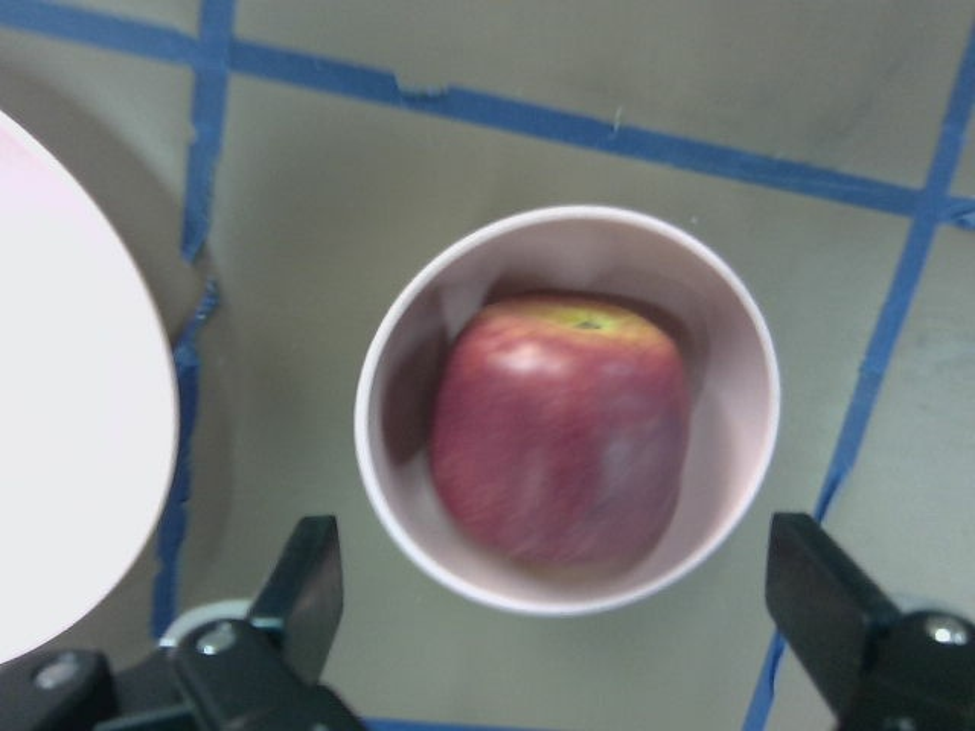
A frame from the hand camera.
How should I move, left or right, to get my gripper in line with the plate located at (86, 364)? Left, I think.
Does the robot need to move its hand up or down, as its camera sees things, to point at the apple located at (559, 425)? It's up.
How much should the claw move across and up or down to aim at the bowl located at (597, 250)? Approximately 1.7 centimetres to the right and 5.9 centimetres up.
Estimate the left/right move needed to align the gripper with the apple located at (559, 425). Looks like 0.3 centimetres to the right.
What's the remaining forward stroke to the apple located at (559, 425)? Around 2.7 centimetres to go.
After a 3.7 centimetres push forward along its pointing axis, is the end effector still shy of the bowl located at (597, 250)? Yes
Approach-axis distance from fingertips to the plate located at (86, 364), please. That'd be 6.8 centimetres.
